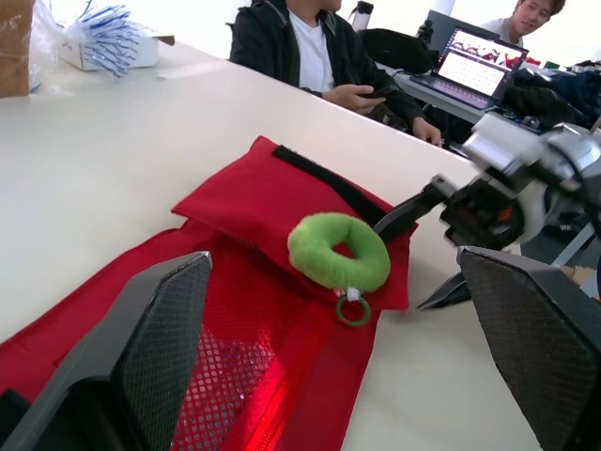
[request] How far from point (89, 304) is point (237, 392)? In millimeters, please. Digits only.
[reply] 98
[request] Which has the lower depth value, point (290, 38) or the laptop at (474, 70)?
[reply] point (290, 38)
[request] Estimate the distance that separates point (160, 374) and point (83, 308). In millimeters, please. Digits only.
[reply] 172
